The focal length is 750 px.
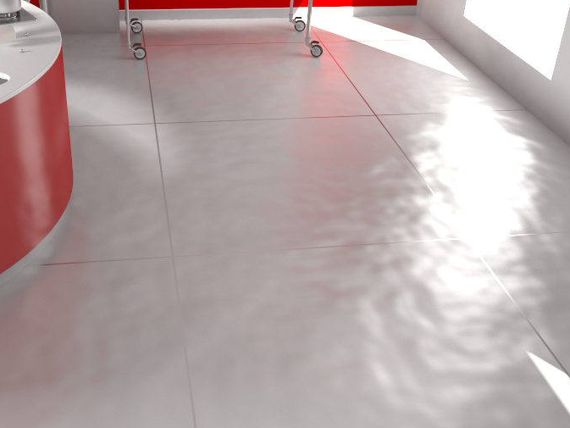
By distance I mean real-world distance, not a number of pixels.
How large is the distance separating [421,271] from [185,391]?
134 cm

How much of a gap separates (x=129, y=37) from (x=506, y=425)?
4.07 metres

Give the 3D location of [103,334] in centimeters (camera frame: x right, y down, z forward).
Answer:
(-75, 50, 311)

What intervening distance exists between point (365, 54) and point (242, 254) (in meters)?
3.05

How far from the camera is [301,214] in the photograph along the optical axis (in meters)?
4.01

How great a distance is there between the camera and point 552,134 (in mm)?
5052

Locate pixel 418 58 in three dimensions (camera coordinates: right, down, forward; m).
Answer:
(1.09, -1.26, 6.15)

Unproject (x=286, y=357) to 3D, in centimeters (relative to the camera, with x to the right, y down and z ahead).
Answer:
(0, 58, 308)

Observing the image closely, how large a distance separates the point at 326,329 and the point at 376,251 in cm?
66

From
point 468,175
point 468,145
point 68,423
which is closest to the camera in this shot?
point 68,423

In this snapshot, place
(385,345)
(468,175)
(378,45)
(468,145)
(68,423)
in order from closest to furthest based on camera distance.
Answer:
(68,423), (385,345), (468,175), (468,145), (378,45)

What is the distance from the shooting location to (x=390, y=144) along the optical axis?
4.78 meters

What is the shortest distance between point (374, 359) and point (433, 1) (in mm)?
4549

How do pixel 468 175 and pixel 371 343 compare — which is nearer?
pixel 371 343

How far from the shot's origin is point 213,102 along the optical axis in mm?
5169

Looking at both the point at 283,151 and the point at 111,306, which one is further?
the point at 283,151

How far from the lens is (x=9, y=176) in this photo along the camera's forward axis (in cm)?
312

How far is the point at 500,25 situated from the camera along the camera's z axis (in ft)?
19.8

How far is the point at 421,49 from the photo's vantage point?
6349mm

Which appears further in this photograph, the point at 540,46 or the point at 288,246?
the point at 540,46

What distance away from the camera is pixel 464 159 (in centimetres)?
466

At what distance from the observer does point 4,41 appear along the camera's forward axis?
3383 mm

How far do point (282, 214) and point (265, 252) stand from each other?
1.20ft
